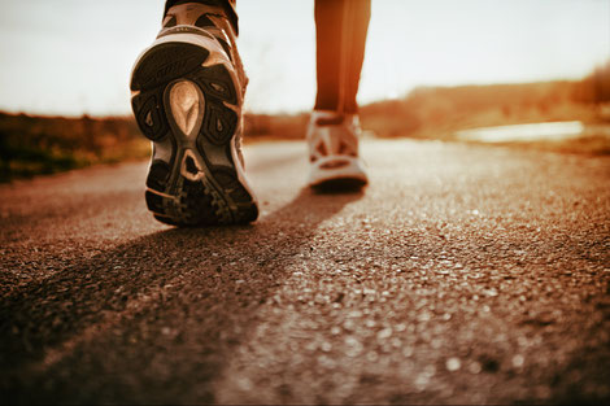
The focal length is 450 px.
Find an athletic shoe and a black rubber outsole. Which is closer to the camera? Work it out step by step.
Athletic shoe: at (335, 151), depth ~ 72.9 cm
Black rubber outsole: at (209, 145), depth ~ 48.3 cm
Comparison: 48.3 < 72.9
Closer to the camera: black rubber outsole
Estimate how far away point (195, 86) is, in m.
0.47
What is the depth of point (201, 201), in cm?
48.7
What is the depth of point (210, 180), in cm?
48.4
